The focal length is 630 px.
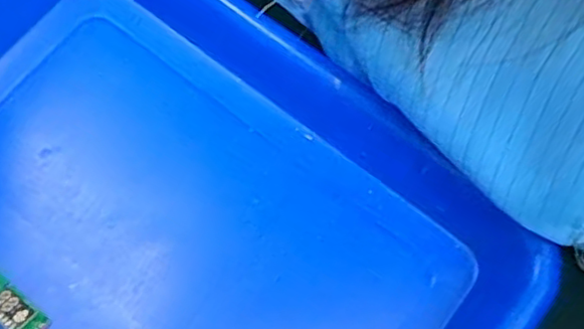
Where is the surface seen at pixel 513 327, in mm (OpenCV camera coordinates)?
(74, 55, 220)

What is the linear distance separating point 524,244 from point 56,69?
0.20 metres

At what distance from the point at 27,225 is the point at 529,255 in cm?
18.8

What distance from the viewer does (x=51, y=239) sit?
0.24 m

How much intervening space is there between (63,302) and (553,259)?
0.18m

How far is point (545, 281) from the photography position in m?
0.23

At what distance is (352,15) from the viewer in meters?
0.21

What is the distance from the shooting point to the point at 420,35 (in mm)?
196

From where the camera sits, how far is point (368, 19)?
208mm

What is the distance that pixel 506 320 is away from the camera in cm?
22.2

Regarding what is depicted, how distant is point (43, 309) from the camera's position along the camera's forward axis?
0.23 meters

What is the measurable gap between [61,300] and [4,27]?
0.388ft

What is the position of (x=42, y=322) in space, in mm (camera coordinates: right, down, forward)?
(-93, 59, 224)

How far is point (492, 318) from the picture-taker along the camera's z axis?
225mm

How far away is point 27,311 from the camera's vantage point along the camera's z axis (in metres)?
0.22

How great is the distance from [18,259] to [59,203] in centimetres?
2.6

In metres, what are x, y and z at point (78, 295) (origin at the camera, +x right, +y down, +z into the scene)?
(-0.082, 0.050, 0.233)

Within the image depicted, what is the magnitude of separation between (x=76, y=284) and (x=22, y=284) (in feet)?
0.07
